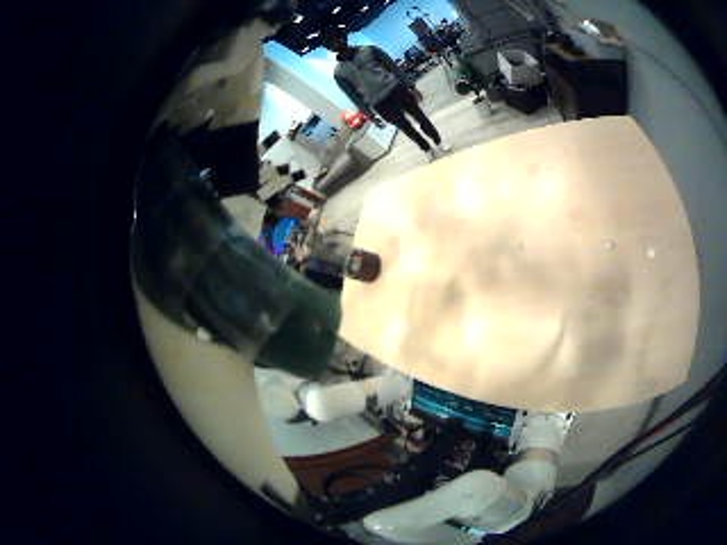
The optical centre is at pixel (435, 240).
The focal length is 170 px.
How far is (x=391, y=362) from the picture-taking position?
454 millimetres

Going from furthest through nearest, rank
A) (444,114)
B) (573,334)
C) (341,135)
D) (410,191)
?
1. (341,135)
2. (444,114)
3. (410,191)
4. (573,334)

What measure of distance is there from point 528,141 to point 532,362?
0.590 meters

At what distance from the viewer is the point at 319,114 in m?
2.419

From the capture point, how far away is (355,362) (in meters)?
1.474

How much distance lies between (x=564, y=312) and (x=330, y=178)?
399.6cm

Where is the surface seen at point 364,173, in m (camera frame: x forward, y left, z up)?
(2.940, 1.342, 1.249)

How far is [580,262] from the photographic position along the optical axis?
0.935 ft

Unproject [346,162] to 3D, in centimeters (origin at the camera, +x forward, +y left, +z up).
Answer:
(278.2, 166.9, 145.0)

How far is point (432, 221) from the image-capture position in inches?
21.83

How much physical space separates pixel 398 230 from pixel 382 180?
2071mm

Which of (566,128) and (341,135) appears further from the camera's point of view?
(341,135)

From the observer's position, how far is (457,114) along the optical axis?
201.8 centimetres

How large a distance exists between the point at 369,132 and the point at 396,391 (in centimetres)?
306.6

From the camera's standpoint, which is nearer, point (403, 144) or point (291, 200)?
point (403, 144)

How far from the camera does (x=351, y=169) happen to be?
2961mm

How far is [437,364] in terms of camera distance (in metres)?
0.379

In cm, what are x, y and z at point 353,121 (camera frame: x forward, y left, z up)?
(238.8, 143.2, 205.6)

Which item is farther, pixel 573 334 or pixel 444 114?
pixel 444 114

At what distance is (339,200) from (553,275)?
3.746m

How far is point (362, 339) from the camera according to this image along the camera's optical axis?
0.556 metres

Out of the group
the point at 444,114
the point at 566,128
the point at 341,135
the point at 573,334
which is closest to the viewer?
the point at 573,334

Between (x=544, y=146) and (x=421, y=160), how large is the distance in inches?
73.39
